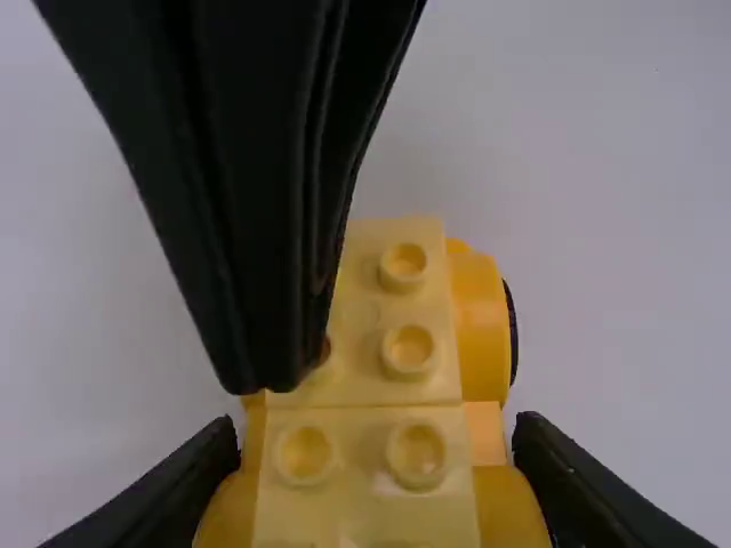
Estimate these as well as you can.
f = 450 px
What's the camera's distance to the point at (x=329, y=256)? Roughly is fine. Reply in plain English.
Depth: 6 centimetres.
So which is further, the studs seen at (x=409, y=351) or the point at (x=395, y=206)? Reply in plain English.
The farther one is the point at (x=395, y=206).
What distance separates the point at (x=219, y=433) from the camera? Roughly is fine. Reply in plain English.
It's roughly 8 centimetres from the lens.
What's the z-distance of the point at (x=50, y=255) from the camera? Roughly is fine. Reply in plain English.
14 centimetres.
